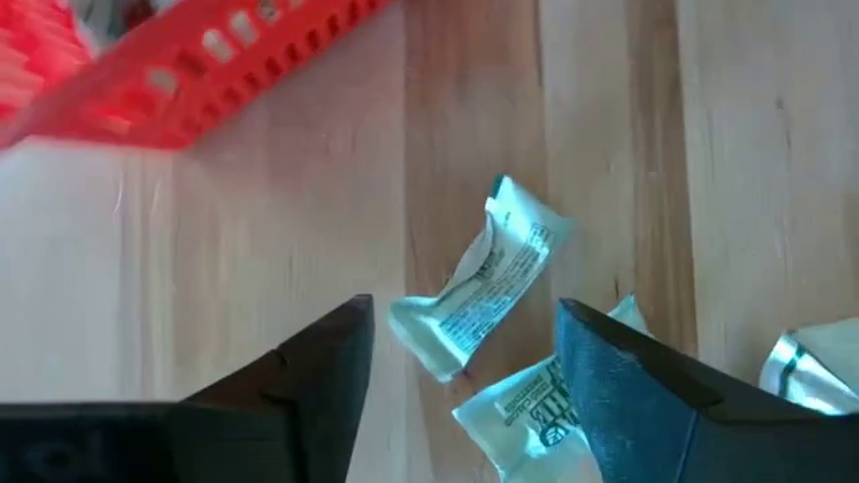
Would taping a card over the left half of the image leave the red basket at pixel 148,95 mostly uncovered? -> No
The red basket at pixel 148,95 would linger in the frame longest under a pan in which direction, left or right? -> Left
